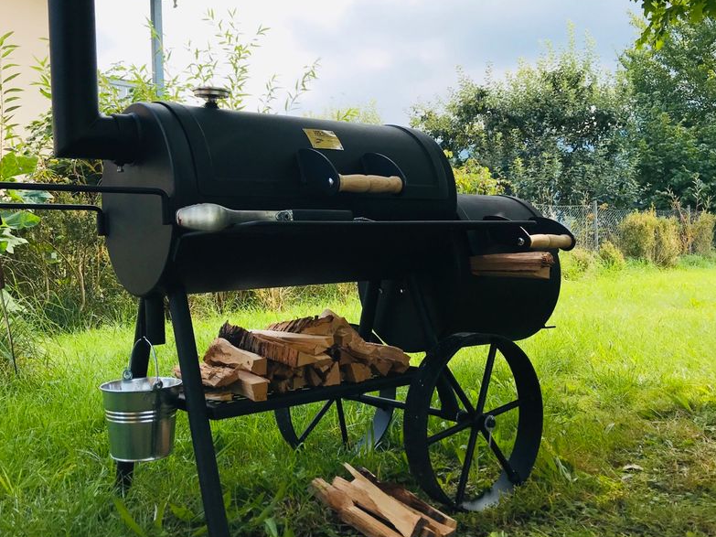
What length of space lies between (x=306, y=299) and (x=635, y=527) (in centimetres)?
437

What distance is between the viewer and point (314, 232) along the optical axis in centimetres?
212

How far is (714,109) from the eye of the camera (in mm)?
18770

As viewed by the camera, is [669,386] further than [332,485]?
Yes

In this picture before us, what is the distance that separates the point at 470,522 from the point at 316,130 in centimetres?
147

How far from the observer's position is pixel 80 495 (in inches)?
95.1

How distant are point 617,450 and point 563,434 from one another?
0.79 feet

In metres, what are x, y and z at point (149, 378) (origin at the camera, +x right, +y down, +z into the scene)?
(-0.68, 0.36, 2.30)

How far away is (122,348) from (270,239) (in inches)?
101

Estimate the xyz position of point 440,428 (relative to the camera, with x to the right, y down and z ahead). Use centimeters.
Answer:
(38, 75, 336)

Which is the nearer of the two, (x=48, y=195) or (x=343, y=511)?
(x=343, y=511)

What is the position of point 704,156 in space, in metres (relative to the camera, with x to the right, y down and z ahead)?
(8.02, -2.59, 16.59)

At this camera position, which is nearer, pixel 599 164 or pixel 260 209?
pixel 260 209

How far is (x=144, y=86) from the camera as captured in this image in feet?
18.5

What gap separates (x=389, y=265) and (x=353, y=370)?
471mm

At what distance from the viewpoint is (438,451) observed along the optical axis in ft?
10.5

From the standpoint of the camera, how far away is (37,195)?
4332mm

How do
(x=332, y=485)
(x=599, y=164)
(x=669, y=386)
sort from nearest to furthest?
(x=332, y=485)
(x=669, y=386)
(x=599, y=164)

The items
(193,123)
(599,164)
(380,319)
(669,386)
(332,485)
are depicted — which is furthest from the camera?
(599,164)

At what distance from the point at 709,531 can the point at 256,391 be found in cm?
162

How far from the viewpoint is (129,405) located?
2.17 m

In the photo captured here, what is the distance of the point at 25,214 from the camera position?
4.00 meters

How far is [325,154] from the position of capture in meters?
2.44
